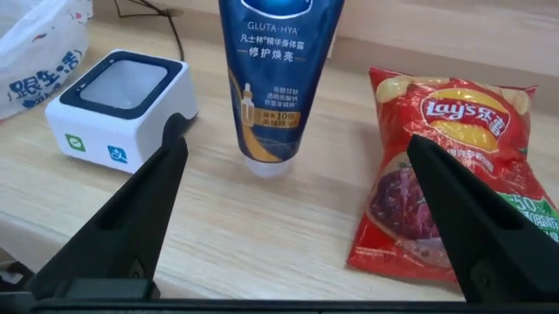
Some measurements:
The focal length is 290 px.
Between pixel <61, 164> and pixel <281, 97>, the one closer to the camera is pixel <281, 97>.
Of pixel <387, 146> and pixel <450, 30>, the one nearer the lens is pixel <387, 146>.
Pixel <72, 64> has a depth from the camera of 15 in.
Pixel <320, 186> and pixel <288, 244> differ in depth, and the closer of them is pixel <288, 244>.
Going straight from pixel <320, 186> to pixel <450, 30> covers 15 in.
